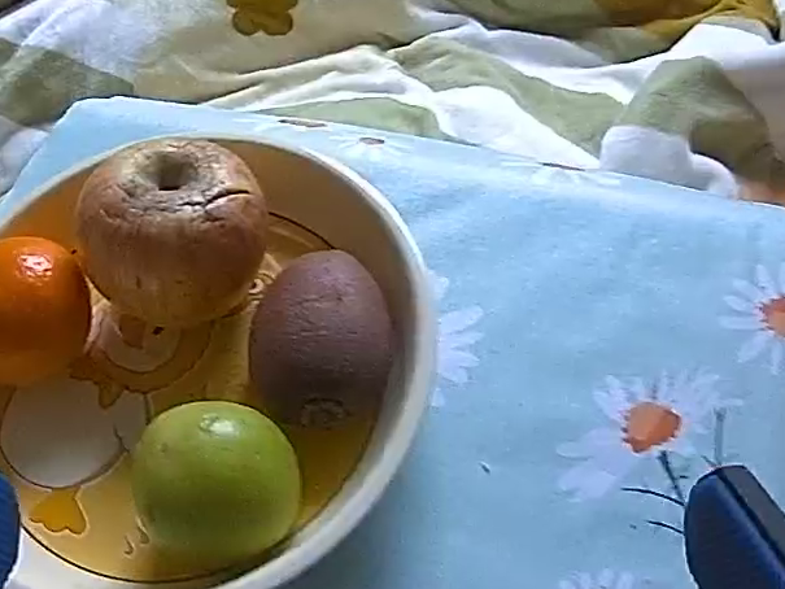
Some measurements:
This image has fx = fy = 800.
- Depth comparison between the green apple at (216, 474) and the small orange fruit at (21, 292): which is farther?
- the small orange fruit
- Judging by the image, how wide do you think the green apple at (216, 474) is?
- 0.050 m
